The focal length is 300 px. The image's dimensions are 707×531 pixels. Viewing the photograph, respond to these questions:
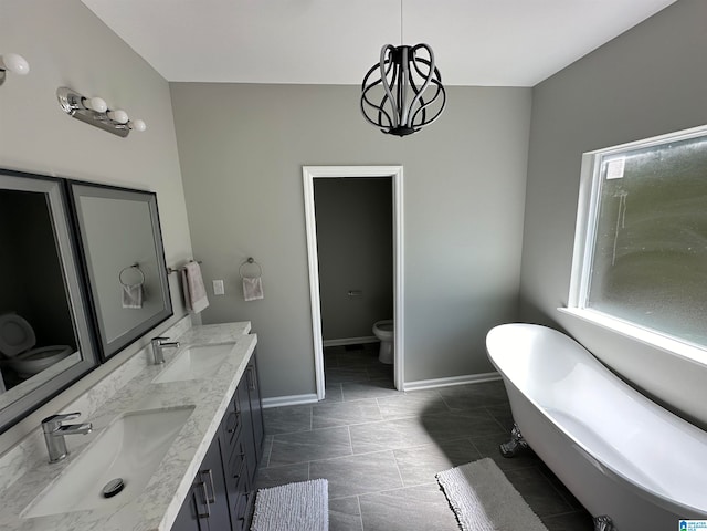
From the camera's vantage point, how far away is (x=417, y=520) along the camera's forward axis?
1723 mm

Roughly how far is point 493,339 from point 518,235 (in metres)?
1.10

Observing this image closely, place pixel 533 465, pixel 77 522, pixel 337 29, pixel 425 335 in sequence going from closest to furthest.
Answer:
pixel 77 522 < pixel 337 29 < pixel 533 465 < pixel 425 335

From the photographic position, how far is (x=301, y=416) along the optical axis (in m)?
2.62

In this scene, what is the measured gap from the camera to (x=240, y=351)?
6.21ft

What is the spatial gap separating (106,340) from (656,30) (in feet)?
10.7

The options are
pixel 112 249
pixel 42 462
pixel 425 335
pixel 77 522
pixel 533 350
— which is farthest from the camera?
pixel 425 335

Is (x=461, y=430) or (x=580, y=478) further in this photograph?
(x=461, y=430)

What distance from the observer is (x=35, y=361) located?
3.40ft

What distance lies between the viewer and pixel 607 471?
49.3 inches

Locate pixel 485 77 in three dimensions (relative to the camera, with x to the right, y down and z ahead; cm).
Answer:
(106, -151, 240)

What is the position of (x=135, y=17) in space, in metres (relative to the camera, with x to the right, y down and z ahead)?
(-1.13, -1.29, 1.55)

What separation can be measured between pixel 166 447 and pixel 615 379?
8.45 feet

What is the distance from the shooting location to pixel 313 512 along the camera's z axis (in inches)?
69.6

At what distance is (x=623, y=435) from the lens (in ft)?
6.02

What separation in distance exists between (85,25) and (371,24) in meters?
1.43

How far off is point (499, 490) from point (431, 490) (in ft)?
1.38

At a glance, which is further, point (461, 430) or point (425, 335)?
point (425, 335)

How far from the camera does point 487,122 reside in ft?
8.53

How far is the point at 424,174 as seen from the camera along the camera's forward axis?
8.55 ft

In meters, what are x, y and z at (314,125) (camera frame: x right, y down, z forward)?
(-0.32, -1.13, 2.41)

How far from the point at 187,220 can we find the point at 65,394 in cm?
149
